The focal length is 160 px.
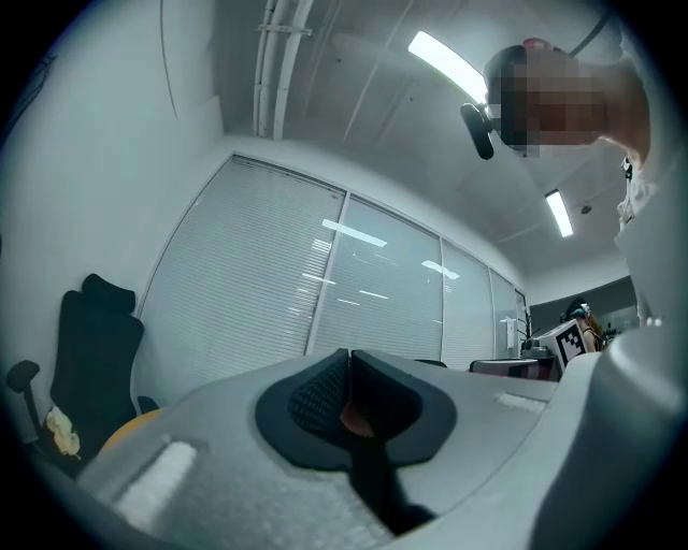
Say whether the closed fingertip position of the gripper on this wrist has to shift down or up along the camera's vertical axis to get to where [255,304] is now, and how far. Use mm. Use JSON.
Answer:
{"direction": "down", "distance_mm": 131}

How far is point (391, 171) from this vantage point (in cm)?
161.1

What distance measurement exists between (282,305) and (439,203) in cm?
205.3

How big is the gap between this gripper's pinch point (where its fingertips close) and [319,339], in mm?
888

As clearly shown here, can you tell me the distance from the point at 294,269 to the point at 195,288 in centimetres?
61.4

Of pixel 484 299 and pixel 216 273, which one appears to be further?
pixel 484 299

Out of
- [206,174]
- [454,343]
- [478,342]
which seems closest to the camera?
[206,174]

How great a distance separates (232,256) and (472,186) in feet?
10.102

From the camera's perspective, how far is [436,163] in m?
1.815

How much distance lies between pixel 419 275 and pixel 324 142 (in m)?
1.624

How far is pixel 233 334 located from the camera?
759 mm

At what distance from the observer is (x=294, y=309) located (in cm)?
91.6

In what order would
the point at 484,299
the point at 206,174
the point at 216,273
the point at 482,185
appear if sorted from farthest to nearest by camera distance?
the point at 482,185 > the point at 484,299 > the point at 206,174 > the point at 216,273

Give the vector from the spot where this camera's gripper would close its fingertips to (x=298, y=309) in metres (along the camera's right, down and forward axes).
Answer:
(-0.284, 0.169, 0.814)

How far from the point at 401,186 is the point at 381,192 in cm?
34.5

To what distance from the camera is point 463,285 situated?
1.523m

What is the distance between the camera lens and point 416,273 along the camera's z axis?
131.1 cm

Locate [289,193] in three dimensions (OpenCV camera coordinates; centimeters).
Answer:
(-42.1, -59.9, 112.8)

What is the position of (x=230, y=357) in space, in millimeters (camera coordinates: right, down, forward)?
(-623, 463, 715)

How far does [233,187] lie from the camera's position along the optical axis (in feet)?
3.234

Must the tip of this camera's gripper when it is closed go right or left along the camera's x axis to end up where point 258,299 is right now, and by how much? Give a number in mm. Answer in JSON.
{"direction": "left", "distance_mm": 506}

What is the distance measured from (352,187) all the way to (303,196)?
1.481ft

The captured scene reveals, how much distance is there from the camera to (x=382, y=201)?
1.408 metres

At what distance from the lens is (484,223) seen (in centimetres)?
214.9

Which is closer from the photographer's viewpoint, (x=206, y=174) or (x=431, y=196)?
(x=206, y=174)

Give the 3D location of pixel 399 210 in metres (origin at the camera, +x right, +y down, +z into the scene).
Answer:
(0.522, -0.602, 1.459)

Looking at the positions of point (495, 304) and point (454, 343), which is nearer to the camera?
point (454, 343)
